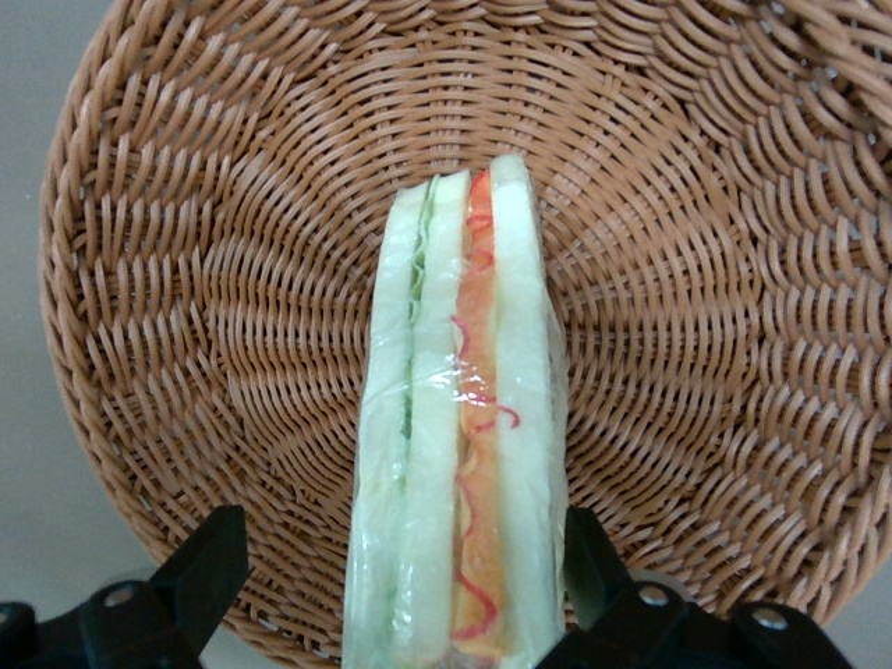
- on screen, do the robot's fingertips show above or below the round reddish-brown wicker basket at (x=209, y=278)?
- In the 2D image, the robot's fingertips are below the round reddish-brown wicker basket at (x=209, y=278).
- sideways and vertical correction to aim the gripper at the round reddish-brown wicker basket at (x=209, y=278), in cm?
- 8.8 centimetres to the left and 6.8 centimetres up, then it's aligned.
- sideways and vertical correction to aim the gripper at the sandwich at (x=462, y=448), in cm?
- 1.5 centimetres to the right and 3.2 centimetres up, then it's aligned.
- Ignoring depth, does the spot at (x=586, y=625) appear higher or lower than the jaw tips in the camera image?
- The spot at (x=586, y=625) is lower in the camera image.
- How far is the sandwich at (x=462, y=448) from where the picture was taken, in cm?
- Estimated at 13.1 centimetres.
